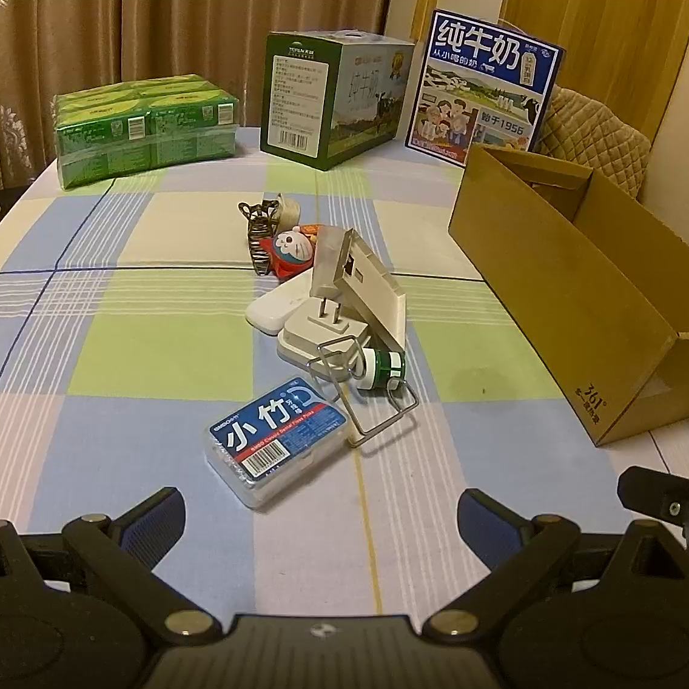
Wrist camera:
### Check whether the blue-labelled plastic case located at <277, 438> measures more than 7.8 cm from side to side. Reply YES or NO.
NO

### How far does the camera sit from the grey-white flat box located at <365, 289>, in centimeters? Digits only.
36.4

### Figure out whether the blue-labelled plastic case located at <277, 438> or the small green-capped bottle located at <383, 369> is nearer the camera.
blue-labelled plastic case

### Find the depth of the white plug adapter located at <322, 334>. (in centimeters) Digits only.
34.8

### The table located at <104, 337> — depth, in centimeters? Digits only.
35.4

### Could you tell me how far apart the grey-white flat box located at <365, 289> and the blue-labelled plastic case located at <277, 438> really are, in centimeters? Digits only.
15.6

